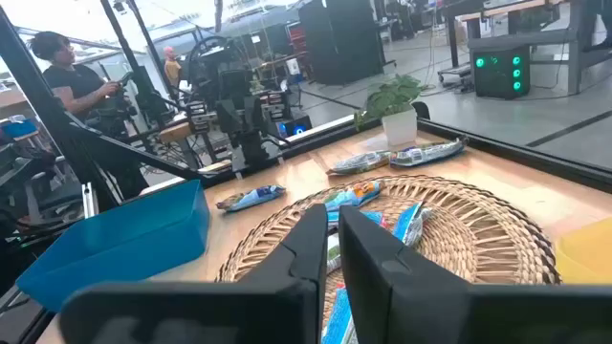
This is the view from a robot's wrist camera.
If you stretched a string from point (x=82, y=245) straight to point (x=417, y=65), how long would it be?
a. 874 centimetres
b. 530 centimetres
b.
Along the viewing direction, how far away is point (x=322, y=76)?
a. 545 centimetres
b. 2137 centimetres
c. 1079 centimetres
a.
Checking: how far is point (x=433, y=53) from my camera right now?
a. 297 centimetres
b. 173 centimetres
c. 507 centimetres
c.
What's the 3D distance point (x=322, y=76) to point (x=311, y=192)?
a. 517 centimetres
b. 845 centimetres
a.
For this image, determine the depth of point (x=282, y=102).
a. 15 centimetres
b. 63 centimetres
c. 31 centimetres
b.
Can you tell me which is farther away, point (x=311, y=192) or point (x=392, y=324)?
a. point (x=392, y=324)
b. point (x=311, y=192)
b.
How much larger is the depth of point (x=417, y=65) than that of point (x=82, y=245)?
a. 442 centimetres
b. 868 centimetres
a.
